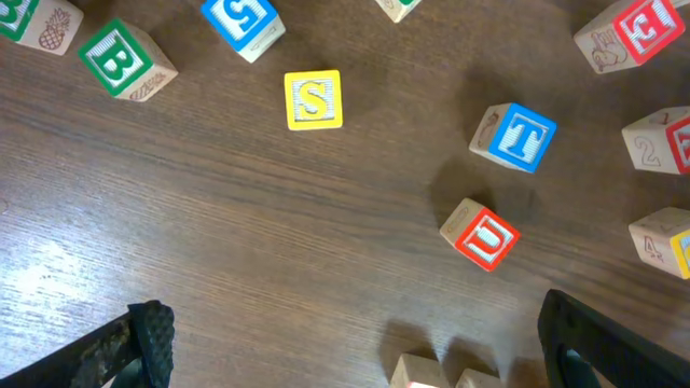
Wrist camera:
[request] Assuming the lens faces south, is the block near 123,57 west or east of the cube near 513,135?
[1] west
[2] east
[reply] [2] east
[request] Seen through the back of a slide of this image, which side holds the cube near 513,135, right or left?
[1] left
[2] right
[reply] [1] left
